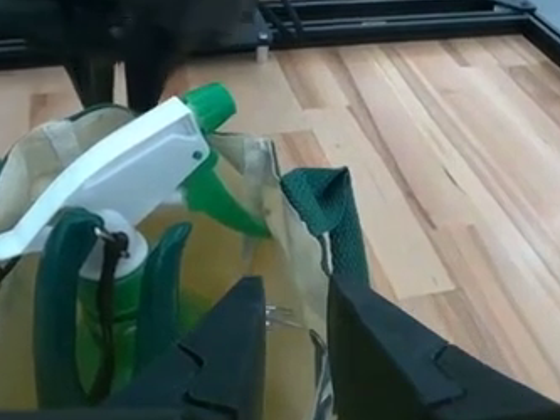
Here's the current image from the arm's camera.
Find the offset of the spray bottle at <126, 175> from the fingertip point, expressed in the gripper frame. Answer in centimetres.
left 5.1 centimeters, up 0.0 centimeters and forward 7.7 centimeters
